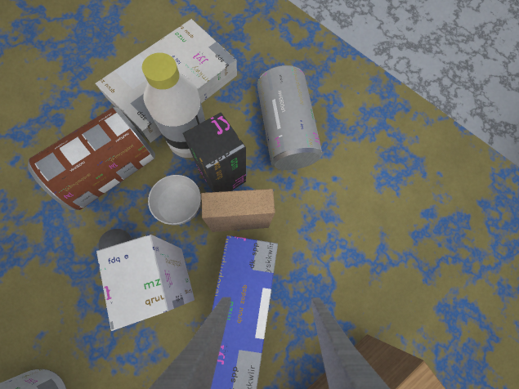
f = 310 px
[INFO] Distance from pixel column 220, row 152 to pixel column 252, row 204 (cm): 6
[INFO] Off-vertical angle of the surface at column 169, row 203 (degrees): 90
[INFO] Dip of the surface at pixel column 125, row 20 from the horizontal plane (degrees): 0
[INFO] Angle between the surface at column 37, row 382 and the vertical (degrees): 0
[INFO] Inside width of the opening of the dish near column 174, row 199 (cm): 6
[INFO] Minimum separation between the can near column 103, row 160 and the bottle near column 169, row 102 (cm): 2
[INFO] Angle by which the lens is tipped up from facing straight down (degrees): 15
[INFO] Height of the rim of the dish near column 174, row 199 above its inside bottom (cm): 2
